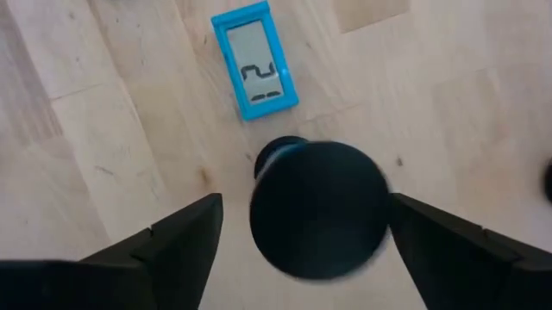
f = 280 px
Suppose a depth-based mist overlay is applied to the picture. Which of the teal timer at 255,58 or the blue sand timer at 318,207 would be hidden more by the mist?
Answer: the teal timer
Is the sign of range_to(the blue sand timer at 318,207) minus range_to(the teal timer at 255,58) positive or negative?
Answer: negative
